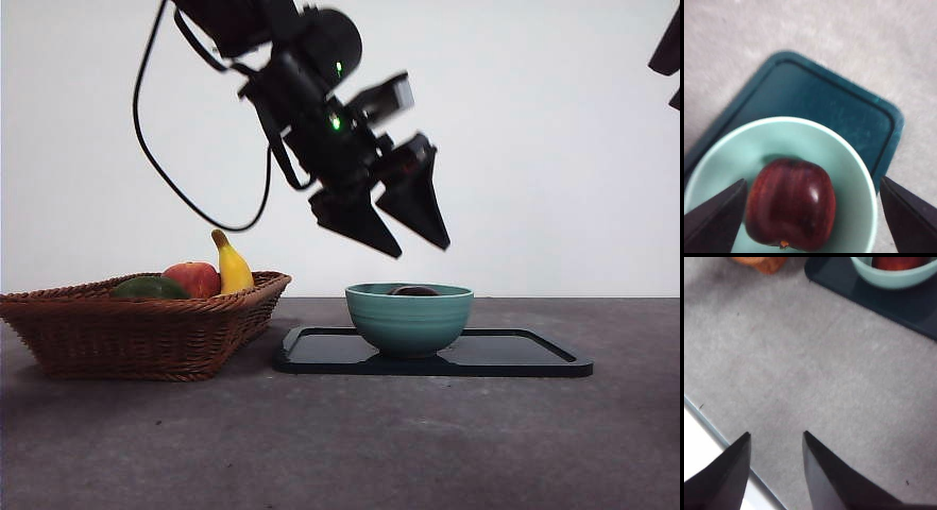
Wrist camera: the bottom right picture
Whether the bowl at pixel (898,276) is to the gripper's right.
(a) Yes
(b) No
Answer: a
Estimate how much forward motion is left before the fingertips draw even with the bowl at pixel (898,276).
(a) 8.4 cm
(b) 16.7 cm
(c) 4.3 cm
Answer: b
